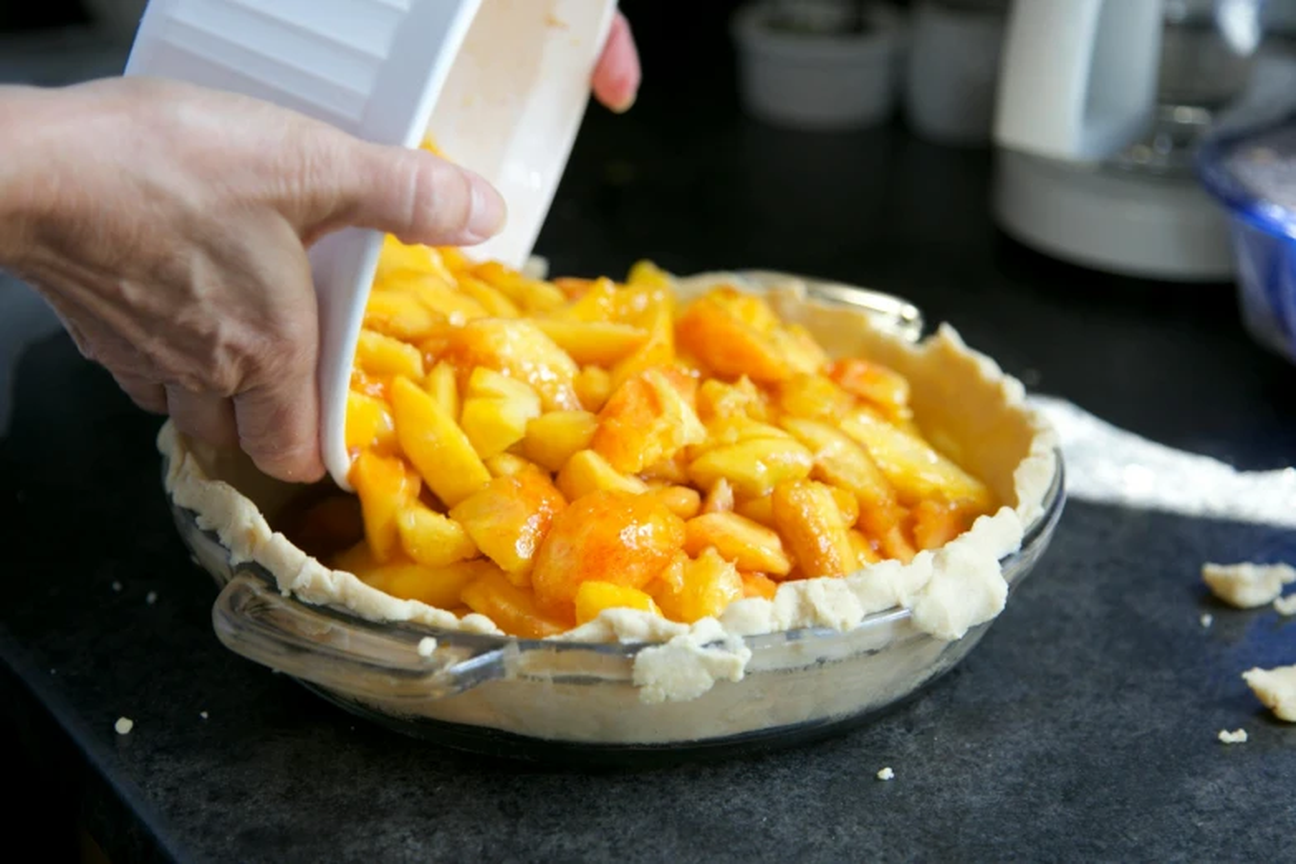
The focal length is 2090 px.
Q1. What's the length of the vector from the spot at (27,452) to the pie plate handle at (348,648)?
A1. 267 mm

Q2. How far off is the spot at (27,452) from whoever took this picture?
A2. 771 mm

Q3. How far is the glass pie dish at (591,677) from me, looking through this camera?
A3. 550 mm

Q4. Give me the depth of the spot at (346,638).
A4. 557 mm

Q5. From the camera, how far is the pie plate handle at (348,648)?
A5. 555 mm

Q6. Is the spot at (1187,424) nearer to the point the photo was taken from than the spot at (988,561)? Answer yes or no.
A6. No

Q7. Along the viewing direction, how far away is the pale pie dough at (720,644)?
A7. 551 mm

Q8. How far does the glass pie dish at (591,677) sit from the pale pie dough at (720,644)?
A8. 35 mm

